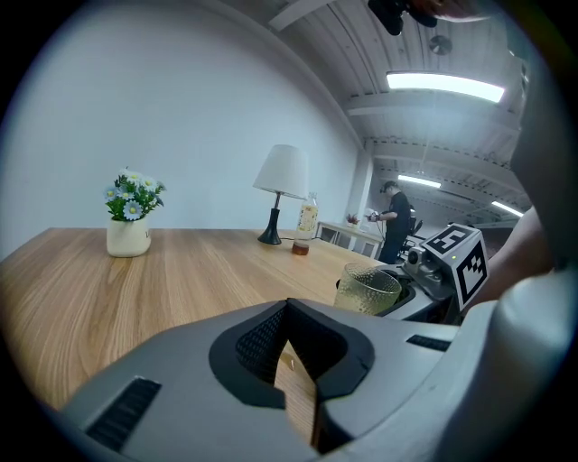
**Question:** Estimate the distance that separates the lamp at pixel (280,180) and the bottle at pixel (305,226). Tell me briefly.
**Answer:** About 168 millimeters apart.

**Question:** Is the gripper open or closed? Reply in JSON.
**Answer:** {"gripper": "open"}

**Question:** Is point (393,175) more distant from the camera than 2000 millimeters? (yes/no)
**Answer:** yes

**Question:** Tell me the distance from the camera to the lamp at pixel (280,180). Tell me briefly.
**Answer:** Close to 414 millimeters.

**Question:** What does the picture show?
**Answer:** A gripper reaches over a wooden table with a potted flower plant, a lamp and a glass cup, while a person stands in the background of a large white room.

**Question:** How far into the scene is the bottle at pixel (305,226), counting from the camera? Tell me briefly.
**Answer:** 437 millimeters, roughly.

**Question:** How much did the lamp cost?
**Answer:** Can't tell from the photo.

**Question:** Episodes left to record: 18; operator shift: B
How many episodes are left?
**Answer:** 18 episodes

